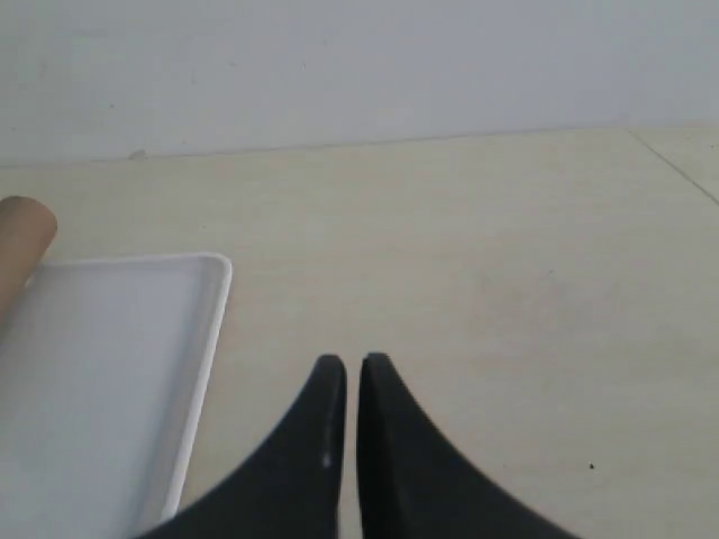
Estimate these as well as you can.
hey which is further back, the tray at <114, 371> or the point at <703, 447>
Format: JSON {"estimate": "tray at <114, 371>"}
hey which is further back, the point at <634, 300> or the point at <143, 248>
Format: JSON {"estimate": "point at <143, 248>"}
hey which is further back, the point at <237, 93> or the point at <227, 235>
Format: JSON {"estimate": "point at <237, 93>"}
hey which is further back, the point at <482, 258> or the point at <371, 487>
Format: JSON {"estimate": "point at <482, 258>"}
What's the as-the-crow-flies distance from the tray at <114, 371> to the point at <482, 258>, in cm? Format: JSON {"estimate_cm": 29.2}
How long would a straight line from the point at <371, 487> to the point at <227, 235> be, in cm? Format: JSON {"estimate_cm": 45.0}
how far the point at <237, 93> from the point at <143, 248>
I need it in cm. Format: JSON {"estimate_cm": 23.3}
